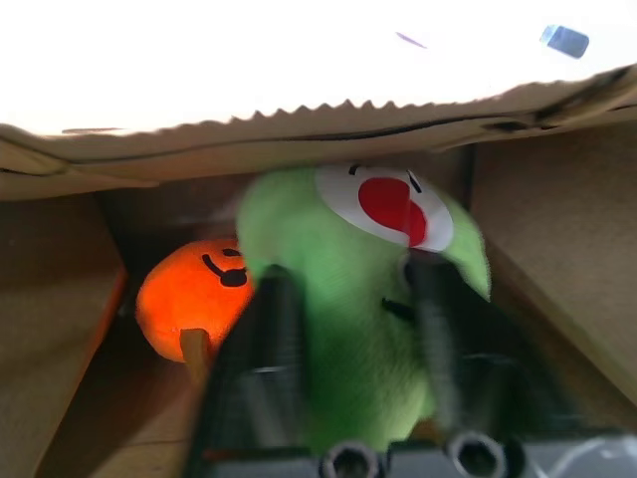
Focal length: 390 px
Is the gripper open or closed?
It's open
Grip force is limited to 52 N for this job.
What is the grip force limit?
The grip force limit is 52 N.
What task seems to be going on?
Picking toys from a box
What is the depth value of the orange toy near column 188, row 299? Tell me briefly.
The depth of the orange toy near column 188, row 299 is 15.7 centimetres.
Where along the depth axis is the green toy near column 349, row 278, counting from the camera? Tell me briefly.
The range from the camera to the green toy near column 349, row 278 is 9.1 centimetres.
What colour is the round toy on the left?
The round toy on the left is orange.
